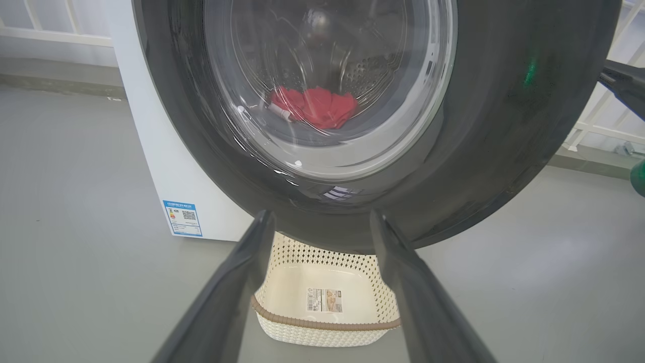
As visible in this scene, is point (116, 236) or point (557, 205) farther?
point (557, 205)

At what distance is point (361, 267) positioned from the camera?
617mm

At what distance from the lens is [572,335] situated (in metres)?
0.589

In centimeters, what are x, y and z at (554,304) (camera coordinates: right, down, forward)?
(64.2, 30.3, 65.5)

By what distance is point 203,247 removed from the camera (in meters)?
0.625

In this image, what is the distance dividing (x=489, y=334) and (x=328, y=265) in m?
0.408

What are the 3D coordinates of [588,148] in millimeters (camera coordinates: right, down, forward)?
(1543, -276, 1359)

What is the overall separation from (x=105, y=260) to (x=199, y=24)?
0.567m

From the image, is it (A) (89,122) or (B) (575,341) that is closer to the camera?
(B) (575,341)

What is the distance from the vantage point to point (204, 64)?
14.04 inches

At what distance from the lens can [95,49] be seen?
45.63 inches

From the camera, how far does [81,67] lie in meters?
1.199

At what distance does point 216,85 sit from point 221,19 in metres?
0.091

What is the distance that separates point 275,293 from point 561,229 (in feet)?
3.642

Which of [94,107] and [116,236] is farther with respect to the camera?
[94,107]

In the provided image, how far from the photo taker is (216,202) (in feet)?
1.772

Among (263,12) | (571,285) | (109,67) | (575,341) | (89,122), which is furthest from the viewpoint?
(109,67)

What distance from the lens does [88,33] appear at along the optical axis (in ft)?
3.512

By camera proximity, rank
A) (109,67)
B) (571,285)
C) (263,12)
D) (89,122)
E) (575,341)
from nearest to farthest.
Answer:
1. (263,12)
2. (575,341)
3. (571,285)
4. (89,122)
5. (109,67)

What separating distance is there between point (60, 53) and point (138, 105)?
1.423 meters

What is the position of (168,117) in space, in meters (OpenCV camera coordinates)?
(-0.244, -0.122, 0.377)

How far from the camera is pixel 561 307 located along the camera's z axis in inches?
25.51

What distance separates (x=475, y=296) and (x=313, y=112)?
24.65 inches
